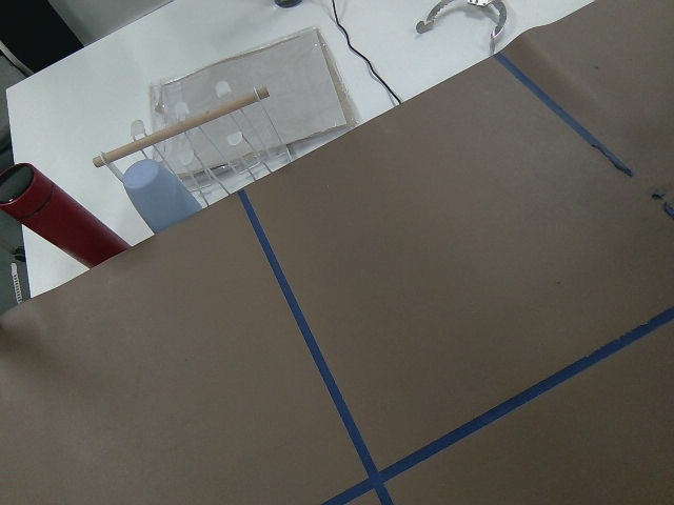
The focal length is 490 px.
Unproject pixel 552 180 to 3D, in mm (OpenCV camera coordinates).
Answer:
(249, -87, 567)

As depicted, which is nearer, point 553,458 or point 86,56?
point 553,458

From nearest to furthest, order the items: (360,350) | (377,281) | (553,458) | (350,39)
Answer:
(553,458) → (360,350) → (377,281) → (350,39)

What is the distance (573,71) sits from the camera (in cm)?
63.3

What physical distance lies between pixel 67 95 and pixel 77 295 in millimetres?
597

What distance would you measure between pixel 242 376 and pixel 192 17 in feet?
2.817

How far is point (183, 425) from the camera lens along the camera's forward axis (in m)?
0.526

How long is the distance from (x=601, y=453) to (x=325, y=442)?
252 mm

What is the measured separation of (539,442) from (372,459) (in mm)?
155

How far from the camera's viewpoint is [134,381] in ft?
1.850

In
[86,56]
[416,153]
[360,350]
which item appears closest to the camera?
[360,350]

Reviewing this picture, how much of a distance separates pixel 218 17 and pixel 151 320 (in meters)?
0.733

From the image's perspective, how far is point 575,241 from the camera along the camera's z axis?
527 mm

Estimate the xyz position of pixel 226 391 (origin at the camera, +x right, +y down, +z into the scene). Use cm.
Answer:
(-12.0, 14.9, 53.3)

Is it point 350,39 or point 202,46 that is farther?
point 202,46

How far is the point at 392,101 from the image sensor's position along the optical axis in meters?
0.818

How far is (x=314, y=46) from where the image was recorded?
916 millimetres

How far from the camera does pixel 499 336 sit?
49.8cm

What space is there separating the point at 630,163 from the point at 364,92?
0.442 m

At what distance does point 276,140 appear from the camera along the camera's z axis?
82.2 cm

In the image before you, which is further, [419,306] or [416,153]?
[416,153]

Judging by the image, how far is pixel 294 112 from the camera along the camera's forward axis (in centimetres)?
84.3

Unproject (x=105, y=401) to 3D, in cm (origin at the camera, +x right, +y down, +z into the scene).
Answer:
(-26.5, 16.7, 56.0)
